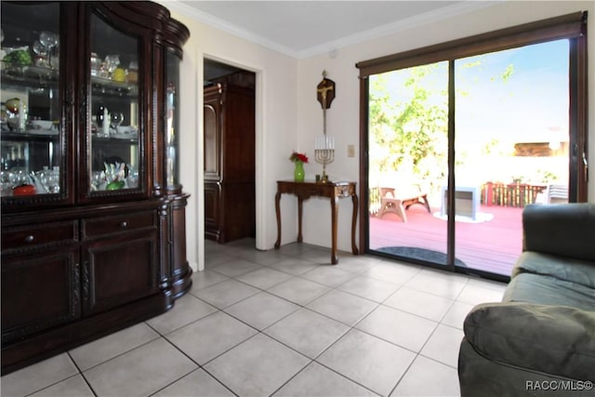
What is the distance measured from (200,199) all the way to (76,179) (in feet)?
4.60

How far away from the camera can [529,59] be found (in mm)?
2811

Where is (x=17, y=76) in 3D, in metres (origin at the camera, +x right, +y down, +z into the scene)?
(-1.58, -0.69, 1.83)

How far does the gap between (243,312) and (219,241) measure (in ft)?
7.32

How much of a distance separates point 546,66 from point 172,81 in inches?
123

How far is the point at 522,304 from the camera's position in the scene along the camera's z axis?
864 millimetres

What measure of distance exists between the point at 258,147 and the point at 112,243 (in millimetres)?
2212

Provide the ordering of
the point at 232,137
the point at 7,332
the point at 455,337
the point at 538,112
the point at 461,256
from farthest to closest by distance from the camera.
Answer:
the point at 232,137 → the point at 461,256 → the point at 538,112 → the point at 455,337 → the point at 7,332

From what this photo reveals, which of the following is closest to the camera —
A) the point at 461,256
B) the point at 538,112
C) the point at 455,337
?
the point at 455,337

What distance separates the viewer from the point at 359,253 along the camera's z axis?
387cm

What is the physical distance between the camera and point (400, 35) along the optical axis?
3426 millimetres

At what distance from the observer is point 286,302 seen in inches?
100

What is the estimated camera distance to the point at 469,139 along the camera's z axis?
3.13m

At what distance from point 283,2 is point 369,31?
3.67 feet

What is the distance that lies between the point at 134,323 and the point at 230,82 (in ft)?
11.4

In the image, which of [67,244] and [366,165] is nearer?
[67,244]

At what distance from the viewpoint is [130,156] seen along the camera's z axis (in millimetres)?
2316

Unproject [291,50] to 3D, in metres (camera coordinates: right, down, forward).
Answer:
(-0.08, -1.90, 4.17)

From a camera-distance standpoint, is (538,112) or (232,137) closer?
(538,112)

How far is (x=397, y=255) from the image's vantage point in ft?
12.0

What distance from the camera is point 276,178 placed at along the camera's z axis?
4156 millimetres

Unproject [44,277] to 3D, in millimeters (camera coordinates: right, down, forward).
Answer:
(-1418, 442, 1812)

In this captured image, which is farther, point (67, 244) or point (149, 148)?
point (149, 148)
